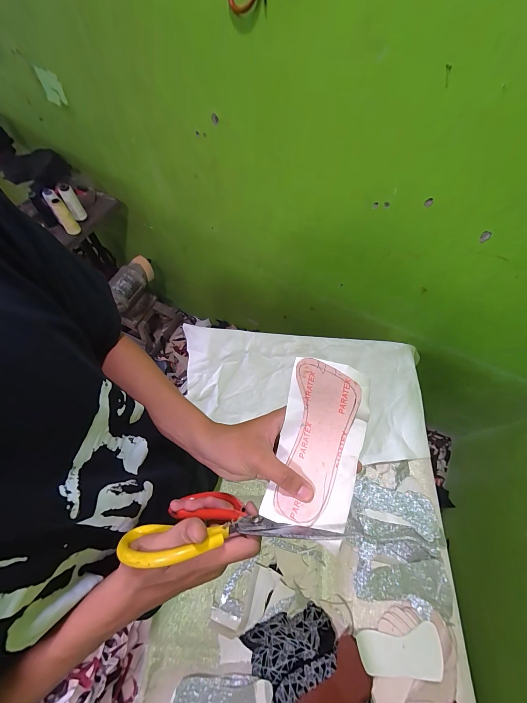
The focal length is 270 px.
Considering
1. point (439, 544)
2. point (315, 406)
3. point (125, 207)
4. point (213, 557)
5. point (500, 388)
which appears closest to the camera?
point (213, 557)

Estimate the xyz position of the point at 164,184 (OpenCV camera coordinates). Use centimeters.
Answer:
(-33.7, -57.1, 94.2)

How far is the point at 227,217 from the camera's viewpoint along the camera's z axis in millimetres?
950

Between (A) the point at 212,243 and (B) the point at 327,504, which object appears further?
(A) the point at 212,243

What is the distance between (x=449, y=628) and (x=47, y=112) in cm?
170.8

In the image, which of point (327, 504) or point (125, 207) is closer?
point (327, 504)

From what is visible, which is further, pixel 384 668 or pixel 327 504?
pixel 384 668

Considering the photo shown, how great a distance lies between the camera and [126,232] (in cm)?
123.1

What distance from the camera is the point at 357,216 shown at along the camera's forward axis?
0.736 meters

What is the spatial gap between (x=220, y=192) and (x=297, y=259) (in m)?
0.324

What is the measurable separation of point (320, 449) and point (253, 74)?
2.385 ft

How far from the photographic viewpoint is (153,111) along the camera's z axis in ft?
2.406

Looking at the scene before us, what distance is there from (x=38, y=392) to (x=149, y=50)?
0.815 meters

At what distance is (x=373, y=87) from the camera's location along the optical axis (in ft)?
1.638

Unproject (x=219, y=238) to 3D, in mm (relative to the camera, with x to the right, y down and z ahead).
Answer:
(-164, -426, 1036)

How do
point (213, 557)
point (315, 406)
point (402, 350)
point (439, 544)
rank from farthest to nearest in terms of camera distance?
point (402, 350) > point (439, 544) > point (315, 406) > point (213, 557)

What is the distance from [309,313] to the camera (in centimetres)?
116.1

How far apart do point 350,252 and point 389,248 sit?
0.113m

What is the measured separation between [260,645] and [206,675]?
107mm

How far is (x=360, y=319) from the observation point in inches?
41.00

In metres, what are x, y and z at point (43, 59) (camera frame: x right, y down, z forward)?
(-0.592, -0.789, 0.751)

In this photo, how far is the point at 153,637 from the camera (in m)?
0.502

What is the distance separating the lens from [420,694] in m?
0.473
